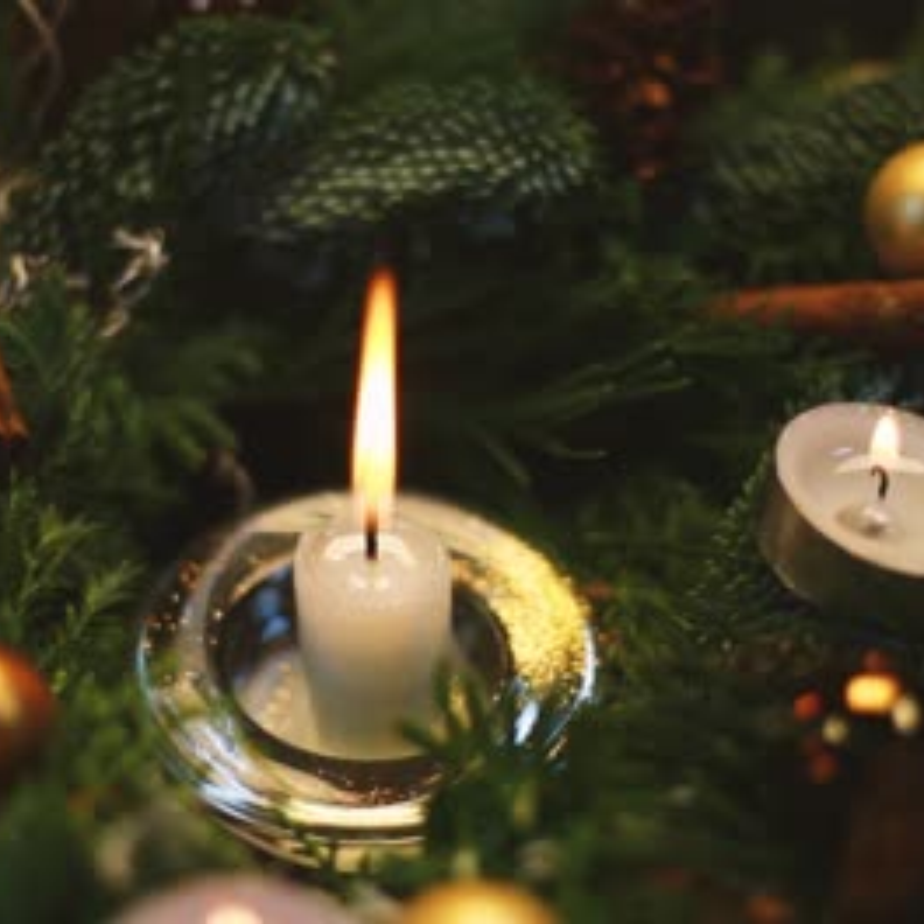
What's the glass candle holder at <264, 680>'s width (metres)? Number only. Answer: 0.073
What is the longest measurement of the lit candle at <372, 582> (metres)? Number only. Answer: 0.077
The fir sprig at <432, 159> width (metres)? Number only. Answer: 0.024
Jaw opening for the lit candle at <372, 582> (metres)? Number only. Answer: 0.025
